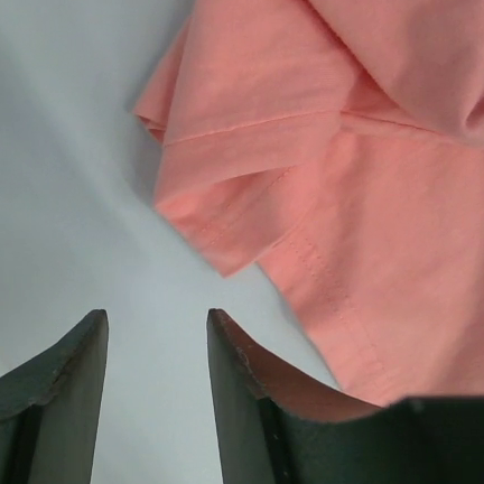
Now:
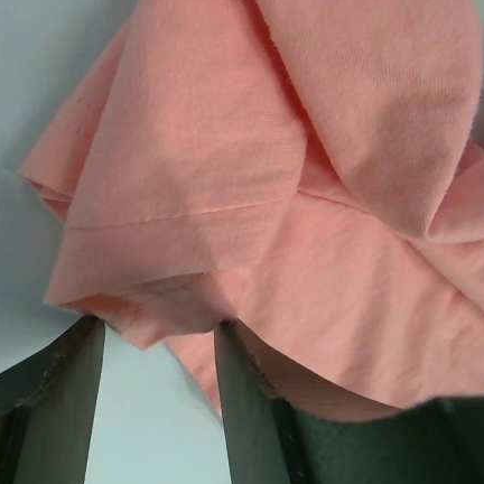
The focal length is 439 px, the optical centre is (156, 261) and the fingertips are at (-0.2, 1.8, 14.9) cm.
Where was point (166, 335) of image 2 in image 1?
[253, 255]
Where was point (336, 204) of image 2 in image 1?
[405, 127]
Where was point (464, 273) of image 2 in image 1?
out of view
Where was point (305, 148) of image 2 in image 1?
[355, 76]
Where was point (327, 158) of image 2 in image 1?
[372, 78]
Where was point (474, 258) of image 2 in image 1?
out of view
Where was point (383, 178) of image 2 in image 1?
[420, 83]
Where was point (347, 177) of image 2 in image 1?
[390, 90]
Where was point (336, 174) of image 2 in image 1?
[384, 92]
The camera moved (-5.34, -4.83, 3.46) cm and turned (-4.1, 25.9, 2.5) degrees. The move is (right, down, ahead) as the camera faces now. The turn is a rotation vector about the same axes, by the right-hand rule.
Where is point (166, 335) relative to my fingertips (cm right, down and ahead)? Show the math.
Match in image 1: (253, 255)
Lens distortion: small
Corrected for the turn = (253, 255) rotated by (4.1, -25.9, -2.5) degrees = (50, 223)
Disparity in x = 50 − 166 = -116 px
Pixels from centre = 50 − 156 = -106 px
Depth = (focal length × move right − pixels from centre × move ahead) / disparity = (439 × (-5.34) − (-106) × 3.46) / (-116) = (-2344.26 − (-366.76)) / (-116) = -1977.5 / (-116) = 17.0 cm
Right of the camera = (x − centre x) × depth / focal length = (166 − 156) × 17.0 / 439 = 0.4 cm
Down from the camera = (y − centre y) × depth / focal length = (335 − 261) × 17.0 / 439 = 2.9 cm
From the fingertips = (right, down, depth) − fingertips = (0.4, 2.9, 17.0) − (-0.2, 1.8, 14.9) = (0.6, 1.1, 2.1) cm
Between the fingers? no
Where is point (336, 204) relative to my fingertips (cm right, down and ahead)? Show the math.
Match in image 1: (405, 127)
Lens distortion: small
Corrected for the turn = (405, 127) rotated by (4.1, -25.9, -2.5) degrees = (181, 106)
Disparity in x = 181 − 336 = -155 px
Pixels from centre = 181 − 156 = 25 px
Depth = (focal length × move right − pixels from centre × move ahead) / disparity = (439 × (-5.34) − 25 × 3.46) / (-155) = (-2344.26 − 86.5) / (-155) = -2430.76 / (-155) = 15.7 cm
Right of the camera = (x − centre x) × depth / focal length = (336 − 156) × 15.7 / 439 = 6.4 cm
Down from the camera = (y − centre y) × depth / focal length = (204 − 261) × 15.7 / 439 = -2.0 cm
From the fingertips = (right, down, depth) − fingertips = (6.4, -2.0, 15.7) − (-0.2, 1.8, 14.9) = (6.6, -3.8, 0.8) cm
Between the fingers? no
